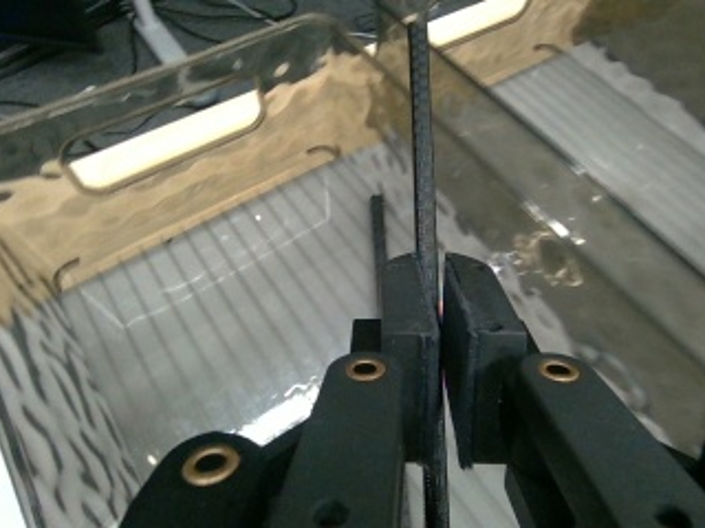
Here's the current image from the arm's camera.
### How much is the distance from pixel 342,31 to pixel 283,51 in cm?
roughly 2.7 cm

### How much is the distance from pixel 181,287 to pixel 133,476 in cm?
roughly 7.9 cm

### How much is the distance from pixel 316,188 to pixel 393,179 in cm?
roughly 4.1 cm

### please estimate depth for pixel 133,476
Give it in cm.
roughly 17.8 cm

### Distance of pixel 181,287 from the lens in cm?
roughly 22.0 cm

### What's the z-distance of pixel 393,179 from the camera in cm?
roughly 23.3 cm

